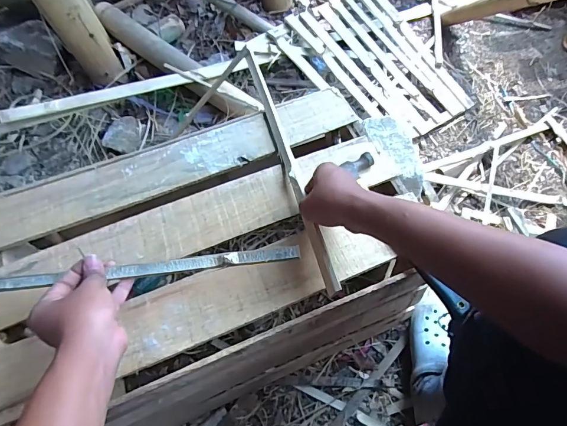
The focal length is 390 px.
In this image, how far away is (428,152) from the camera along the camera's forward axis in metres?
1.00

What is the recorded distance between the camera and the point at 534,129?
100.0 cm

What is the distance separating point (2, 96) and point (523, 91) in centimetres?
147.0

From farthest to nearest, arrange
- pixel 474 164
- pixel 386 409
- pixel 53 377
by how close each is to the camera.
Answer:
1. pixel 474 164
2. pixel 386 409
3. pixel 53 377

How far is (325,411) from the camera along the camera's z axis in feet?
2.51

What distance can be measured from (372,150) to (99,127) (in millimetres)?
782

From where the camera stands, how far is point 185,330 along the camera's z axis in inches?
19.86

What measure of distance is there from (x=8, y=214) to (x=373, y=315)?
0.59 meters

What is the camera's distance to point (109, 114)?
1074 mm

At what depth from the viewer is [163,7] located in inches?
46.74

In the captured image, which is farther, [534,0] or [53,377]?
[534,0]

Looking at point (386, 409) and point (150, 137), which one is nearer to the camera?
point (386, 409)

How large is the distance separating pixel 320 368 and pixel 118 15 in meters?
1.07

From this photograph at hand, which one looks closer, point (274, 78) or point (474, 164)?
point (474, 164)

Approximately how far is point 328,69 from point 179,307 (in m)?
0.81

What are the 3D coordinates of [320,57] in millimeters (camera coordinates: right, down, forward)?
(109, -439, 1071)

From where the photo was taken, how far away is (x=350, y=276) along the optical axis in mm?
516

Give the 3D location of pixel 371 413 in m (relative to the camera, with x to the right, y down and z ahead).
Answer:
(0.175, 0.389, 0.755)

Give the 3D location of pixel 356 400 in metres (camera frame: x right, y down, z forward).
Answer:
(0.147, 0.366, 0.760)

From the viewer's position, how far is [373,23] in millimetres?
1114

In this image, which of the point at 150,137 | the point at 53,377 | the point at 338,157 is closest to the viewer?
the point at 53,377

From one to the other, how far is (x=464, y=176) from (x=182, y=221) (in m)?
0.70

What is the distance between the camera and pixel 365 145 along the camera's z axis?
0.61 metres
